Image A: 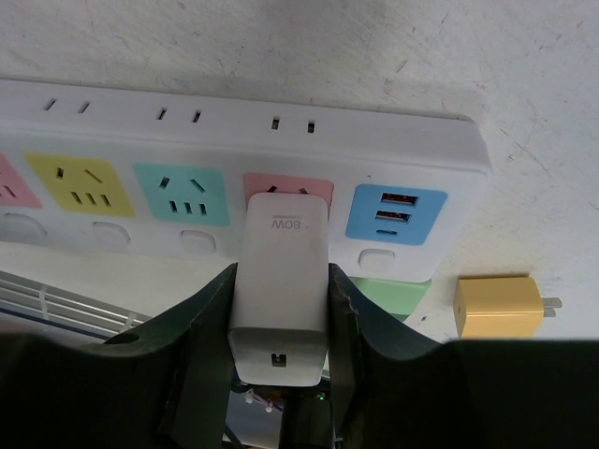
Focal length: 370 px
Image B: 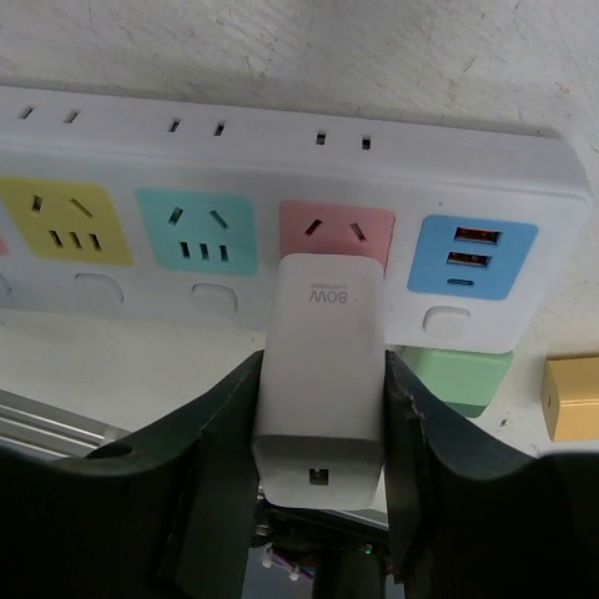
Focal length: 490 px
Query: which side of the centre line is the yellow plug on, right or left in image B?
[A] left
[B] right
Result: [B]
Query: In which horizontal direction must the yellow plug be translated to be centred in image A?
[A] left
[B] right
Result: [A]
